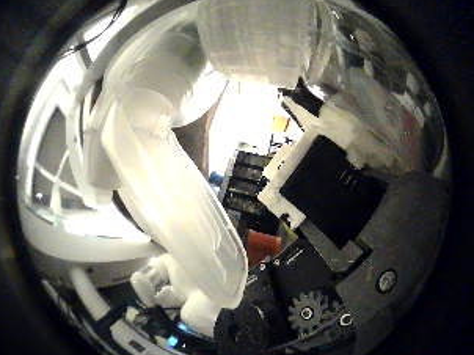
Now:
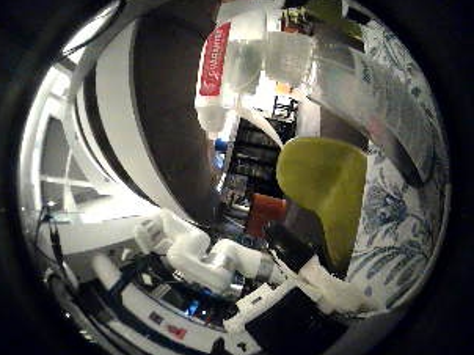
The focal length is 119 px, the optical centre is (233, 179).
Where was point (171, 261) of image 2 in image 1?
[190, 321]
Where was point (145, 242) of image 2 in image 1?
[146, 291]
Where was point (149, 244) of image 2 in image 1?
[151, 293]
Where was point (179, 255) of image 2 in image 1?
[201, 316]
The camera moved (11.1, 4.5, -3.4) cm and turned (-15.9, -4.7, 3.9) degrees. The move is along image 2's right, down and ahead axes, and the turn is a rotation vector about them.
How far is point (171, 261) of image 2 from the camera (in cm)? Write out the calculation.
Same point in image 1: (190, 321)
Lens distortion: too large to triangulate
Depth ≈ 26.5 cm
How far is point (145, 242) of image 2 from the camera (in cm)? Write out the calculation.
Same point in image 1: (146, 291)
Lens distortion: too large to triangulate
Depth ≈ 33.3 cm
